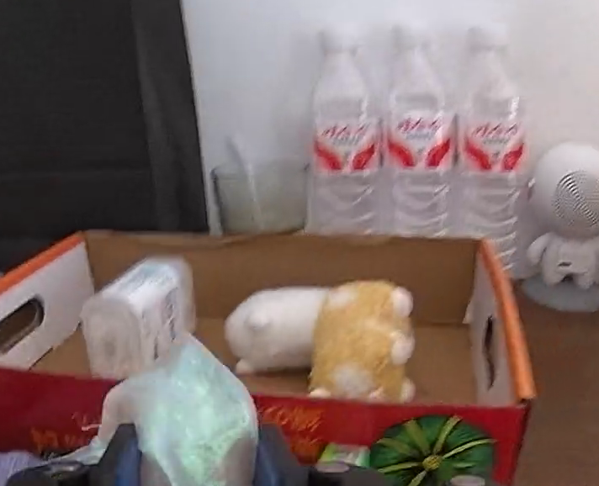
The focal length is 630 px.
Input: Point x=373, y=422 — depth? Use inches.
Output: 10.0
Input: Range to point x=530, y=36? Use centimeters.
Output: 50.9
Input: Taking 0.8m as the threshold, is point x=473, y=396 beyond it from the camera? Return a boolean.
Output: False
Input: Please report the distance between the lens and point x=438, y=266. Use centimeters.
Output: 45.8
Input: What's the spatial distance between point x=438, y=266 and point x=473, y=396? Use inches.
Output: 4.5
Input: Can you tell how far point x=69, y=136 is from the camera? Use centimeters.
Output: 49.9
